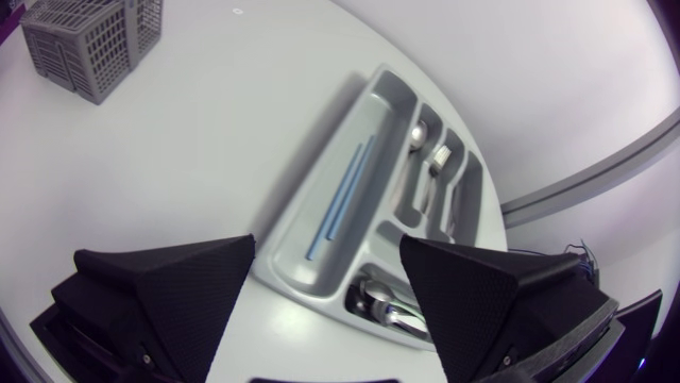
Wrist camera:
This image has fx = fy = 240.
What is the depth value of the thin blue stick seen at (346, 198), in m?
0.294 m

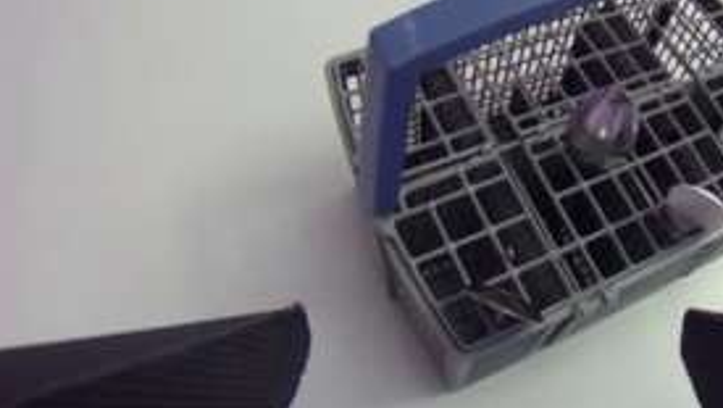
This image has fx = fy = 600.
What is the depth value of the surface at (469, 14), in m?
0.158 m

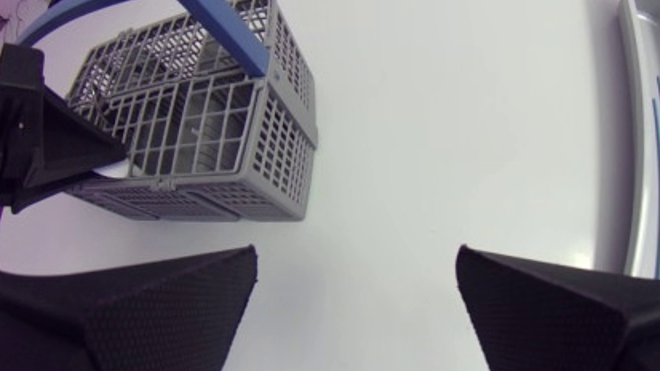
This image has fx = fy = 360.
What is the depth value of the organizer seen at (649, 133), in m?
0.199 m

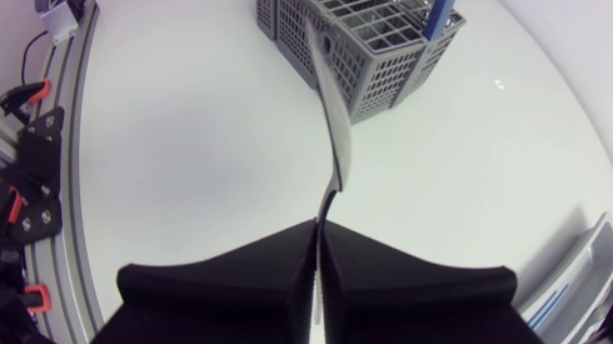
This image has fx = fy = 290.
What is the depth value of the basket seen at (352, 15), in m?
0.214 m

